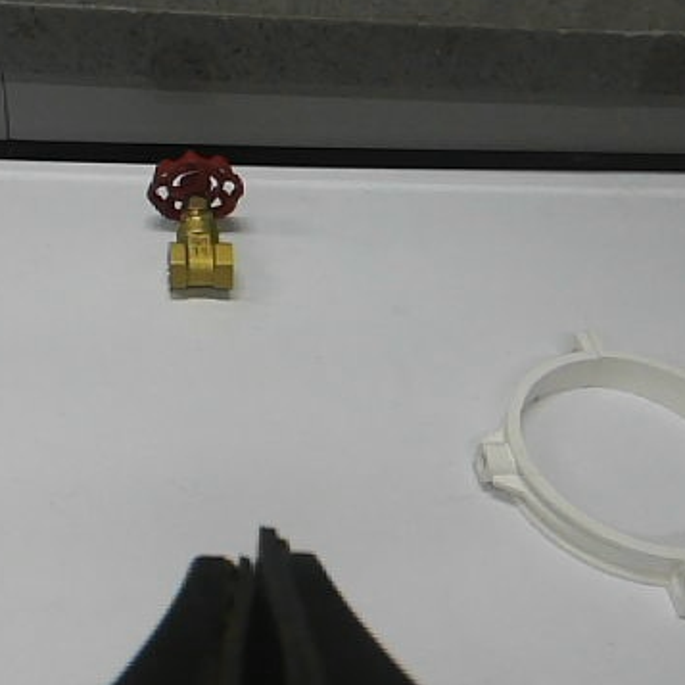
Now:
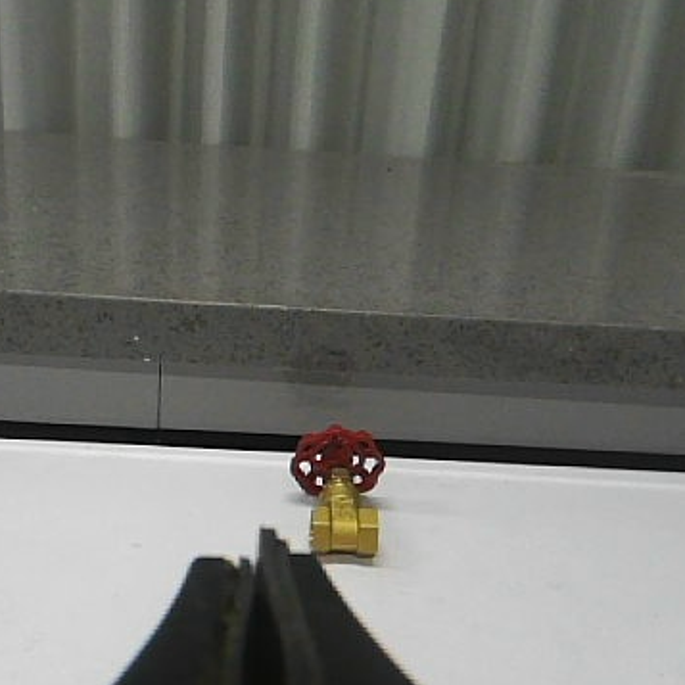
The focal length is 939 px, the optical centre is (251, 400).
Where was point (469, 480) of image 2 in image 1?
[329, 192]
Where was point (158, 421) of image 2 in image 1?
[7, 131]
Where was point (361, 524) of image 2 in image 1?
[217, 261]
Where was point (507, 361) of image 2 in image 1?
[372, 65]
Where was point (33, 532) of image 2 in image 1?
out of view
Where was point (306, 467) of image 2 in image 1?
[163, 192]
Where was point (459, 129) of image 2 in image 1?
out of view
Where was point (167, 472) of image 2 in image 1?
[22, 196]
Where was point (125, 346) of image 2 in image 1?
out of view
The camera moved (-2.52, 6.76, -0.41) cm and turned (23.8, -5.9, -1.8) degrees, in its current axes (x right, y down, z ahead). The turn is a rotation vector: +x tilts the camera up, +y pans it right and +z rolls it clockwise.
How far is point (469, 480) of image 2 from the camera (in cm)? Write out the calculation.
Match in image 1: (329, 192)
Lens distortion: small
With the camera's turn undone = (329, 192) rotated by (-23.8, 5.9, 1.8) degrees = (429, 592)
Shift in y = 592 - 480 = 112 px
Pixels from centre = 592 - 400 = 192 px
Depth = (focal length * move down - pixels from centre * move ahead) / shift = (939 * 6.76 - 192 * (-0.41)) / 112 = (6347.64 - (-78.72)) / 112 = 6426.36 / 112 = 57.4 cm
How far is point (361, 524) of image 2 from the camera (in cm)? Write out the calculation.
Match in image 1: (217, 261)
Lens distortion: small
With the camera's turn undone = (217, 261) rotated by (-23.8, 5.9, 1.8) degrees = (314, 659)
Shift in y = 659 - 524 = 135 px
Pixels from centre = 659 - 400 = 259 px
Depth = (focal length * move down - pixels from centre * move ahead) / shift = (939 * 6.76 - 259 * (-0.41)) / 135 = (6347.64 - (-106.19)) / 135 = 6453.83 / 135 = 47.8 cm
